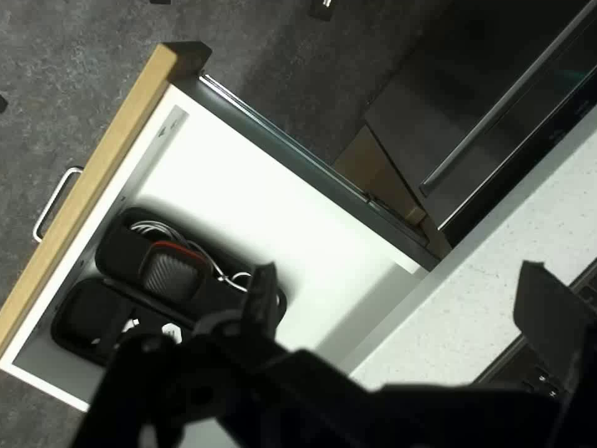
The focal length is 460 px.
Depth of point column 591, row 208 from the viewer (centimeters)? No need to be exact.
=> 41 cm.
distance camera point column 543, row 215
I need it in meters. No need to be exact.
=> 0.41 m.
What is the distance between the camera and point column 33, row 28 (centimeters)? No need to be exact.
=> 115 cm.
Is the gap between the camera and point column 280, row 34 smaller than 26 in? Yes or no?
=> No.
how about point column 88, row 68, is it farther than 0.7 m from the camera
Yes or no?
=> Yes.
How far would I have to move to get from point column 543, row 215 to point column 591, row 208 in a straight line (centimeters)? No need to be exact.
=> 4 cm.
